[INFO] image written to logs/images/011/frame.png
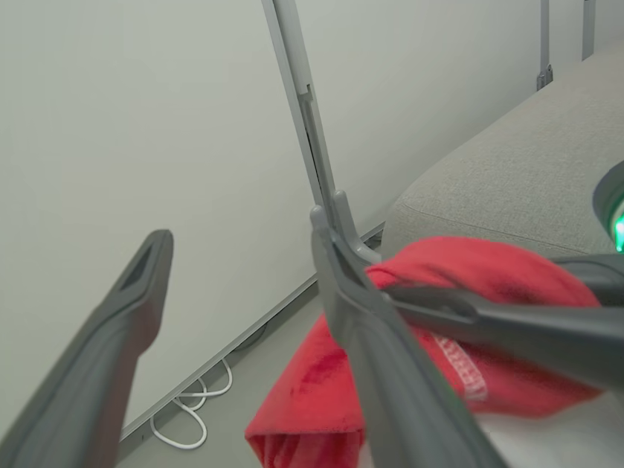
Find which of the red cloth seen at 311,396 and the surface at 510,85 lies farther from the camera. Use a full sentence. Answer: Looking at the red cloth seen at 311,396 and the surface at 510,85, the one further back is the surface at 510,85.
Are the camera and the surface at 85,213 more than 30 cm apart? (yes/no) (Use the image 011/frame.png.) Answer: yes
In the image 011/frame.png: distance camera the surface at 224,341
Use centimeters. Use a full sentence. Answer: The surface at 224,341 is at a depth of 76.1 cm.
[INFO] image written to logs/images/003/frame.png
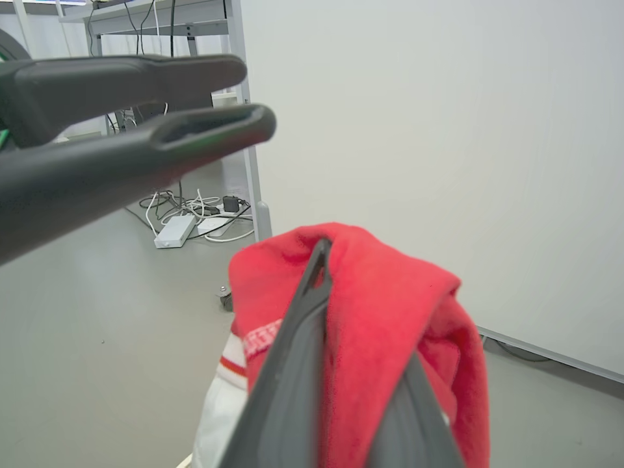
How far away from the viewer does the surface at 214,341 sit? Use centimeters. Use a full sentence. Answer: Along the camera's viewing axis, the surface at 214,341 is 78.4 cm out.
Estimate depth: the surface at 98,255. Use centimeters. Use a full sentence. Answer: The distance from the camera to the surface at 98,255 is 116.7 cm.
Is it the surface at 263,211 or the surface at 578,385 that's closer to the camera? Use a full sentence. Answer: Looking at the surface at 263,211 and the surface at 578,385, the camera sits closer to the surface at 578,385.
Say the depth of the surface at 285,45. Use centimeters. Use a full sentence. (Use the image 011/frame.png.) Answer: The distance between the camera and the surface at 285,45 comes out to 68.5 cm.
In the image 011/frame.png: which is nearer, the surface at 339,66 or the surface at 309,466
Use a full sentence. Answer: Of the two, the surface at 339,66 and the surface at 309,466, the one nearest the camera is the surface at 309,466.
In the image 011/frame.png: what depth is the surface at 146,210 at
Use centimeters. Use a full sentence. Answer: The z-distance from the camera to the surface at 146,210 is 57.5 cm.
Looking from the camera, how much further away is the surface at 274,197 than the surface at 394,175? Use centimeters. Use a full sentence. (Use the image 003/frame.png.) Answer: Relative to the surface at 394,175, the surface at 274,197 is further back by 22.8 cm.
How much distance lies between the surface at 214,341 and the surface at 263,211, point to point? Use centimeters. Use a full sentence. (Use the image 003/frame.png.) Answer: The segment joining the surface at 214,341 and the surface at 263,211 has a length of 35.4 cm.
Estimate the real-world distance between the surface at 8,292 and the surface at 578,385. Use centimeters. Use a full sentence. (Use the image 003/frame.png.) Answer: A straight line from the surface at 8,292 to the surface at 578,385 would be 154.3 cm long.
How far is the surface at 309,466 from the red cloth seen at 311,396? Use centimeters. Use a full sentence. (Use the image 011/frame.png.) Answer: Taking depth into account, the surface at 309,466 and the red cloth seen at 311,396 are 2.3 cm apart.
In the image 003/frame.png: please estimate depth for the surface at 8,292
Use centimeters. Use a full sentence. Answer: From where the picture was taken, the surface at 8,292 is about 101.9 cm away.
